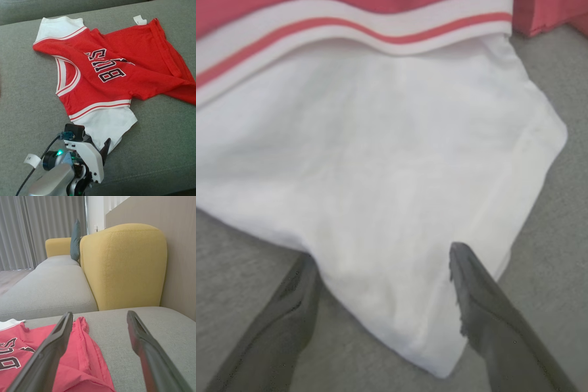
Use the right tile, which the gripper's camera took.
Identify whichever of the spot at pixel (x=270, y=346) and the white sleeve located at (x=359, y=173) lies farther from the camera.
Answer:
The white sleeve located at (x=359, y=173) sits farther back.
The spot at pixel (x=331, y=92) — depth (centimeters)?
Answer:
I'd say 11.5 centimeters.
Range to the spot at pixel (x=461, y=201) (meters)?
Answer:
That's 0.124 meters.
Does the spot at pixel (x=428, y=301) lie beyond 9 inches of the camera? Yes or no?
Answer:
no
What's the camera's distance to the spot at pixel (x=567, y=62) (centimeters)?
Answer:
The depth is 21.0 centimeters.
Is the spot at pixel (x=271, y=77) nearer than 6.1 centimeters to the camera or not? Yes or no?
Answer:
no
